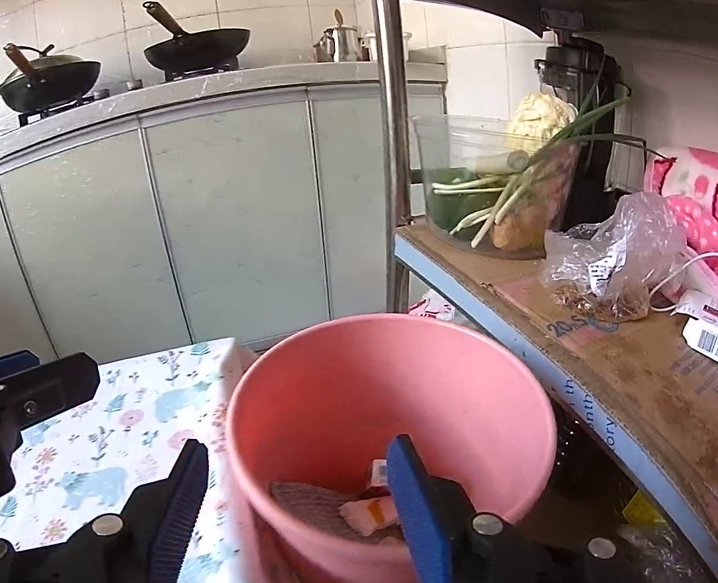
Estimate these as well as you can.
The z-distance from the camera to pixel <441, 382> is 36 cm.
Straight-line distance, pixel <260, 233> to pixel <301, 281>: 18 cm.
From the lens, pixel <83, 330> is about 91 cm away.
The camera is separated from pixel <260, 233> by 101 cm.
